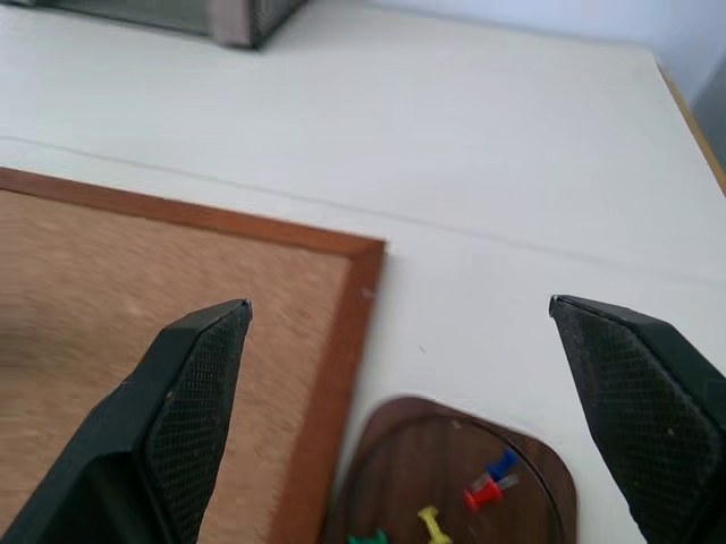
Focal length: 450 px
**Question:** Length of the straight line joining the point at (79, 364) and the point at (230, 279)?
A) 4.5 centimeters B) 13.6 centimeters C) 23.7 centimeters D) 7.9 centimeters
**Answer:** D

**Question:** Length of the straight line joining the point at (517, 512) and the point at (369, 393)?
A) 7.6 centimeters B) 34.6 centimeters C) 73.8 centimeters D) 16.2 centimeters
**Answer:** A

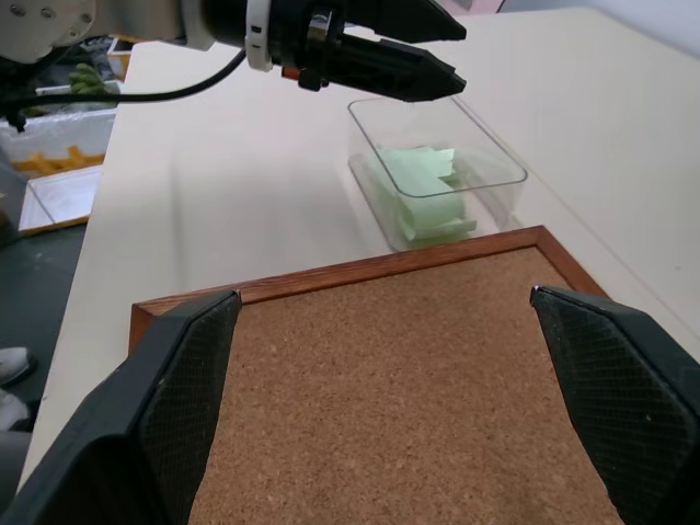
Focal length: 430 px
**Question:** Length of the straight line joining the point at (270, 204) and the point at (213, 27)?
A) 9.4 centimeters B) 14.7 centimeters C) 6.0 centimeters D) 23.2 centimeters
**Answer:** B

**Question:** Length of the straight line joining the point at (82, 295) and the point at (596, 272)?
A) 17.6 centimeters B) 4.3 centimeters C) 8.7 centimeters D) 35.8 centimeters
**Answer:** D

